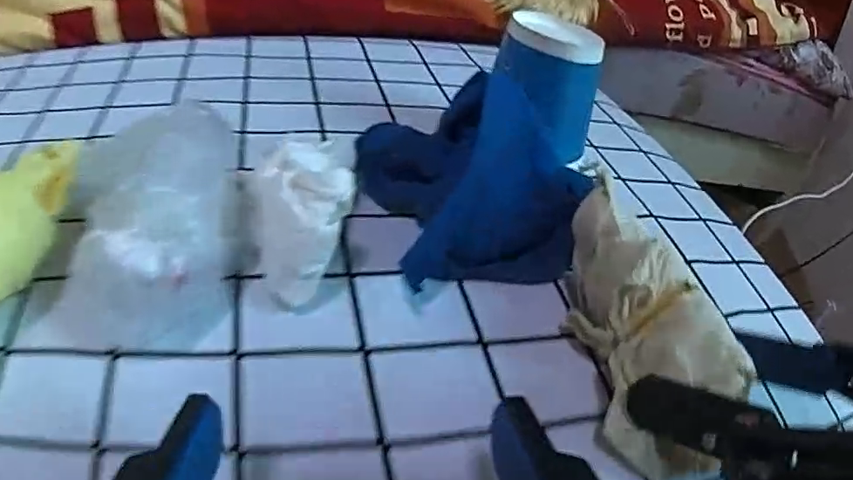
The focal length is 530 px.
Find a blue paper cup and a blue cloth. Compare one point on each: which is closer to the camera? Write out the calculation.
Blue paper cup: at (548, 54), depth ≈ 23.7 cm
Blue cloth: at (494, 200), depth ≈ 19.9 cm
Comparison: 19.9 < 23.7
Answer: blue cloth
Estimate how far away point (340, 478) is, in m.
0.155
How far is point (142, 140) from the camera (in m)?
0.170
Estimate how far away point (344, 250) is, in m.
0.231
